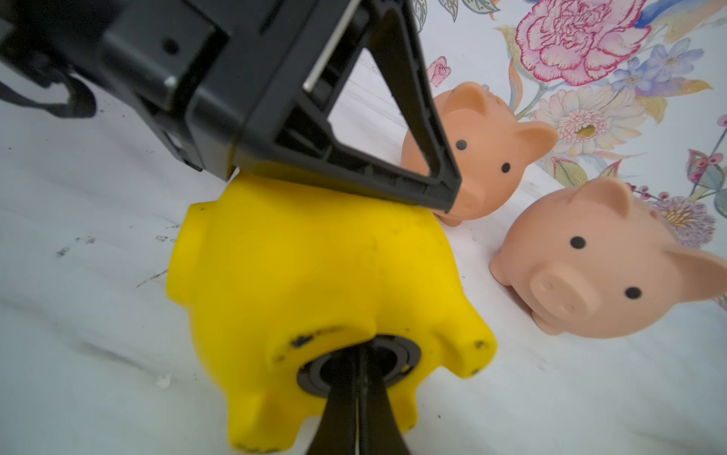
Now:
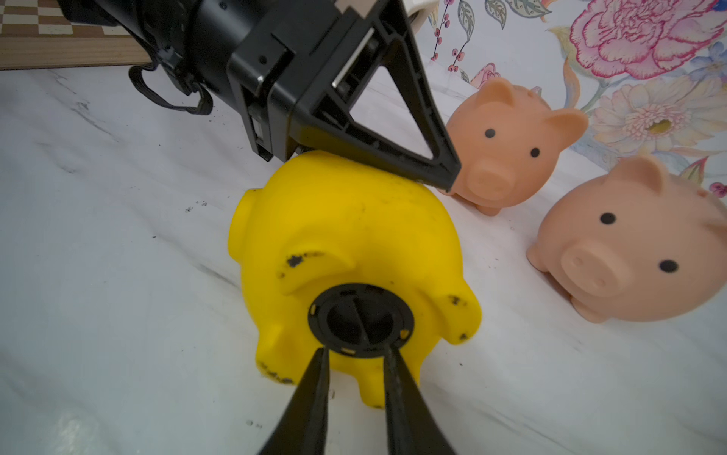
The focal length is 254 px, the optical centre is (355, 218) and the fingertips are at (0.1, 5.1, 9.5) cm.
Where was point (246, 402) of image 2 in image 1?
out of view
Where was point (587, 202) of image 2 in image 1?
[555, 221]
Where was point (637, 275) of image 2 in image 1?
[605, 301]
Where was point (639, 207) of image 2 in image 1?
[607, 231]
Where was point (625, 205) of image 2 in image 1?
[594, 228]
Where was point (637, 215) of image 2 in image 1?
[606, 239]
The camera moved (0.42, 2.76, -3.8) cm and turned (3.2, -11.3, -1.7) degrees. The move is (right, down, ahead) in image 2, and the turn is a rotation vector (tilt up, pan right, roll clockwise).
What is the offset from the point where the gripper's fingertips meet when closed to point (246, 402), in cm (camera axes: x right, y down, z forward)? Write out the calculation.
Match in image 1: out of view, so can't triangulate
Depth ~ 13.3 cm
Right of the camera ~ -5.7 cm
Down from the camera ~ 9.0 cm
From the fingertips = (right, down, depth) - fingertips = (-5.7, 9.0, 13.3) - (0.1, 5.1, 9.5) = (-5.8, 3.9, 3.8) cm
Would closing now pinch that exact spot? no
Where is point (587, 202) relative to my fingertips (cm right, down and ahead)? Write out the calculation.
Match in image 1: (555, 221)
Lens distortion: small
Corrected for the turn = (555, 221) rotated by (-3.2, 11.3, 1.7) degrees = (653, 245)
Shift in x = 653 - 587 = 66 px
Pixels from centre = 653 - 355 = 298 px
Depth = (focal length * move right - pixels from centre * move ahead) / shift = (254 * 0.42 - 298 * (-3.8)) / 66 = (106.68 - (-1132.4)) / 66 = 1239.08 / 66 = 18.8 cm
Right of the camera ~ 17.3 cm
Down from the camera ~ -1.1 cm
From the fingertips = (right, down, depth) - fingertips = (17.3, -1.1, 18.8) - (0.1, 5.1, 9.5) = (17.2, -6.2, 9.3) cm
Would closing now pinch that exact spot? no
